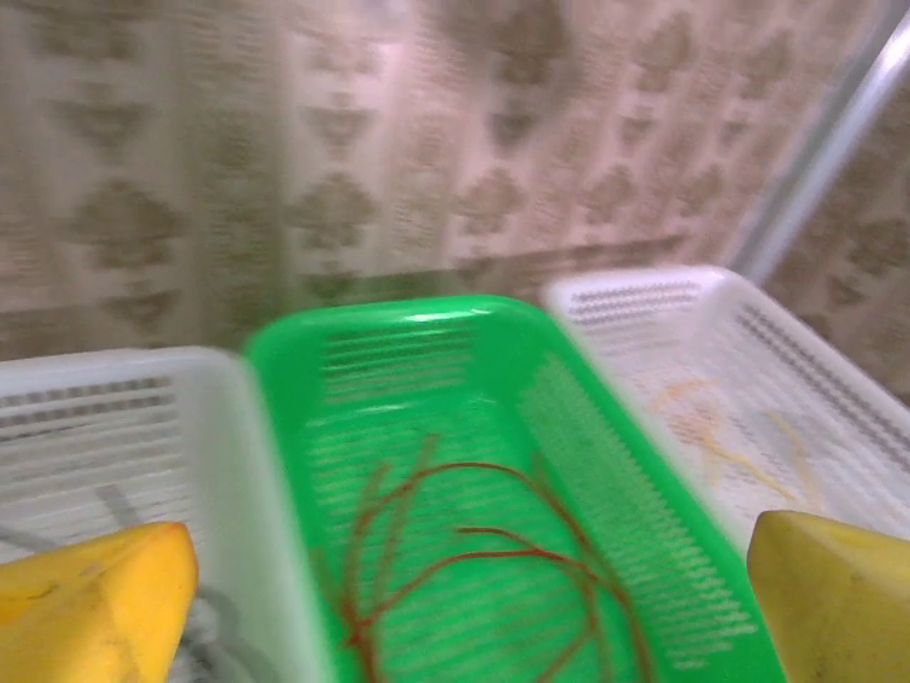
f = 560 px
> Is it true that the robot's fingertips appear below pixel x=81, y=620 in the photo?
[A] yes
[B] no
[B]
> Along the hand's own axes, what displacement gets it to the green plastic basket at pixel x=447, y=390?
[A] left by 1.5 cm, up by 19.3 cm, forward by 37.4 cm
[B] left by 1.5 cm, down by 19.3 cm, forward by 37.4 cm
[B]
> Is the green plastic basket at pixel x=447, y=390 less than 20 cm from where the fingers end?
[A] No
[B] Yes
[A]
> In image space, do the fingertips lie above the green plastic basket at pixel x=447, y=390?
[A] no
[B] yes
[A]
